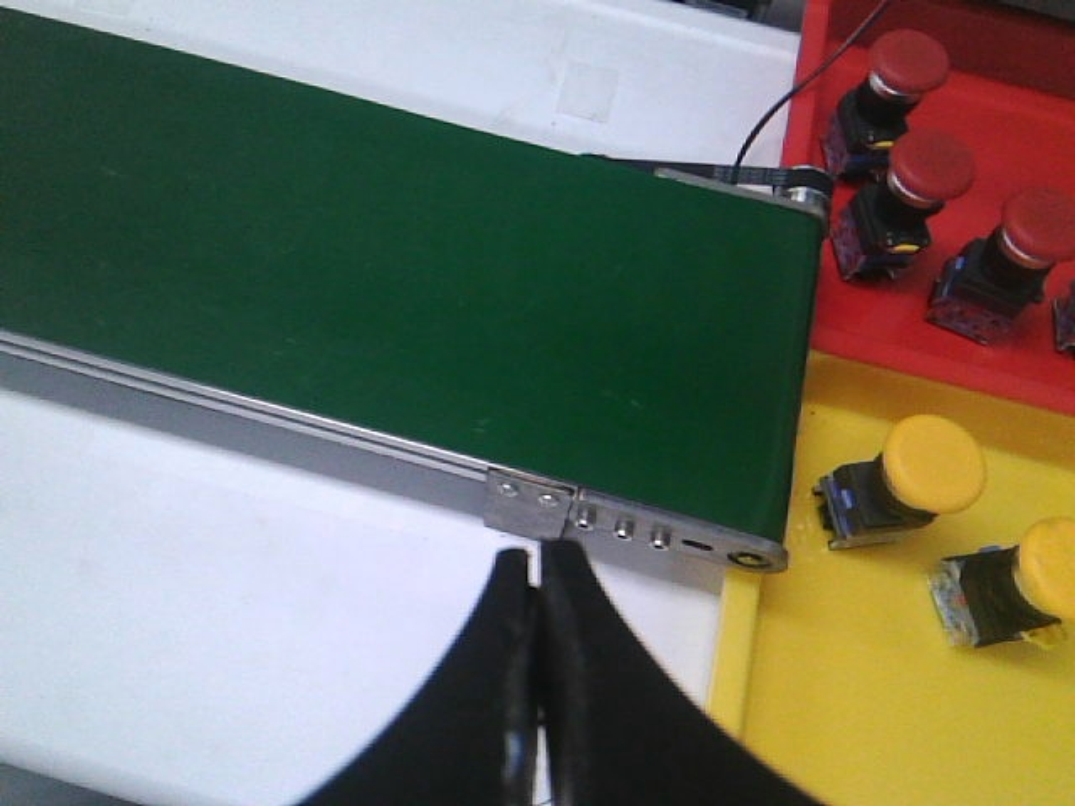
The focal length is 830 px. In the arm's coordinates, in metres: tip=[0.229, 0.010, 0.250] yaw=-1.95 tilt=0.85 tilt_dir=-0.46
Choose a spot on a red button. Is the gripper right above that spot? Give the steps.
Red button: at (909, 59)
Where the gripper would land: (499, 749)
Offset right in the picture ≈ 0.189 m
Offset up in the picture ≈ 0.292 m
Picture right, in the arm's axes = (cos(yaw), sin(yaw)) = (cos(-1.95), sin(-1.95)) = (-0.370, -0.929)
Picture up, in the arm's axes = (-sin(yaw), cos(yaw)) = (0.929, -0.370)
Move = offset right * picture right + offset up * picture up = 0.189 * (-0.370, -0.929) + 0.292 * (0.929, -0.370) = (0.201, -0.284) m
Goal = tip + move = (0.229, 0.010) + (0.201, -0.284) = (0.430, -0.274) m
Distance to move = sqrt(0.201^2 + (-0.284)^2) = 0.348 m
Lined up (within 0.02 m)? 0.348 >= 0.02, so no
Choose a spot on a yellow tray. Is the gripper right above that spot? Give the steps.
Yellow tray: at (852, 696)
Where the gripper would land: (499, 749)
Offset right in the picture ≈ 0.145 m
Offset up in the picture ≈ 0.019 m
Picture right, in the arm's axes = (cos(yaw), sin(yaw)) = (cos(-1.95), sin(-1.95)) = (-0.370, -0.929)
Picture up, in the arm's axes = (-sin(yaw), cos(yaw)) = (0.929, -0.370)
Move = offset right * picture right + offset up * picture up = 0.145 * (-0.370, -0.929) + 0.019 * (0.929, -0.370) = (-0.036, -0.142) m
Goal = tip + move = (0.229, 0.010) + (-0.036, -0.142) = (0.193, -0.132) m
Distance to move = sqrt((-0.036)^2 + (-0.142)^2) = 0.146 m
Lined up (within 0.02 m)? 0.146 >= 0.02, so no
